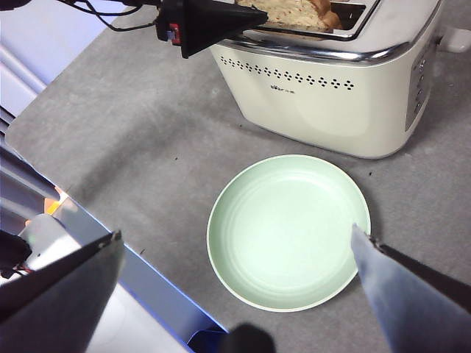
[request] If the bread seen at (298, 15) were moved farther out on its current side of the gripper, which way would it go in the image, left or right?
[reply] right
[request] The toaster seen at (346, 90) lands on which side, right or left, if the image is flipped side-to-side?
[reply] left
